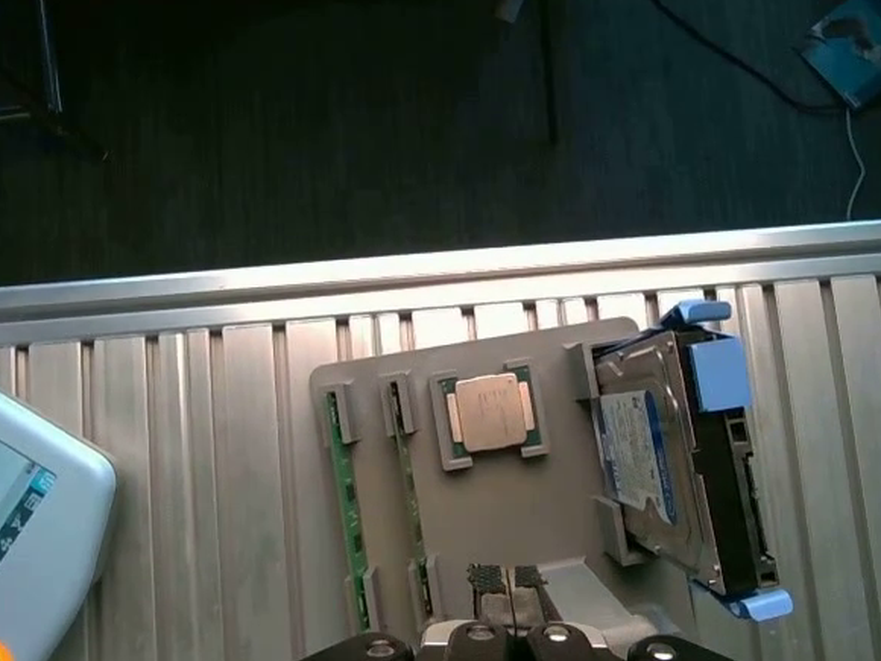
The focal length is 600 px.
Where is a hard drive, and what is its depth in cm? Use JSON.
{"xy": [669, 409], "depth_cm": 24.2}
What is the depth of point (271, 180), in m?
1.255
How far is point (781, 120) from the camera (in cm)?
135.1
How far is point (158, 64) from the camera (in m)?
1.281
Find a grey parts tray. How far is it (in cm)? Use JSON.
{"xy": [517, 508], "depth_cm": 36.4}
